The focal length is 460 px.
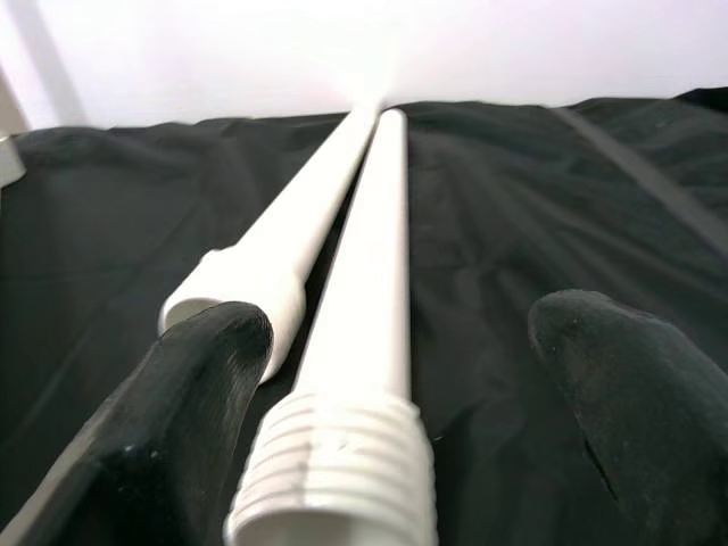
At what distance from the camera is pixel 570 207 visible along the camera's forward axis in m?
0.296

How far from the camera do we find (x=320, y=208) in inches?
10.51

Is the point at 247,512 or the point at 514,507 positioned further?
the point at 514,507

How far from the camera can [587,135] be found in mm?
402

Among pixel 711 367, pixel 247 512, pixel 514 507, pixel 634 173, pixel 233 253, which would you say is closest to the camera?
pixel 711 367

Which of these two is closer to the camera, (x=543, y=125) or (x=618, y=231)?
(x=618, y=231)

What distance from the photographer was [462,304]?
9.27 inches

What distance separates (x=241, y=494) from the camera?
11.1 centimetres

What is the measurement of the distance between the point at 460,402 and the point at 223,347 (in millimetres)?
133

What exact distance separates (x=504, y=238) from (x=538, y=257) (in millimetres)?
27

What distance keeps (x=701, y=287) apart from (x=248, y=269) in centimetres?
22.0

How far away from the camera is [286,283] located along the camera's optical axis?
204 mm

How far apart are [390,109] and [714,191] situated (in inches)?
11.53

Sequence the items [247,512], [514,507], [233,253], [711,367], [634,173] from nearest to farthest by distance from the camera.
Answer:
[711,367]
[247,512]
[514,507]
[233,253]
[634,173]

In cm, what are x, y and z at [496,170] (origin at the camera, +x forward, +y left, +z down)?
(35.2, -10.4, -7.5)

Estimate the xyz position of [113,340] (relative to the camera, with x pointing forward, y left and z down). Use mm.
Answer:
(233, 127, 37)

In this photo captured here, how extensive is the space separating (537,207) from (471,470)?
19.1 cm

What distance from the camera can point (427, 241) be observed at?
11.31 inches

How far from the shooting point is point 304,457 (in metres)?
0.110

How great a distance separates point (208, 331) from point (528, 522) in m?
0.126

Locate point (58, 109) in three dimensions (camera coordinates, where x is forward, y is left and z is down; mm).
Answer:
(467, 310, -162)

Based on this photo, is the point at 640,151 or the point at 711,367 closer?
the point at 711,367

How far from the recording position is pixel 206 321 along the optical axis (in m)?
0.081
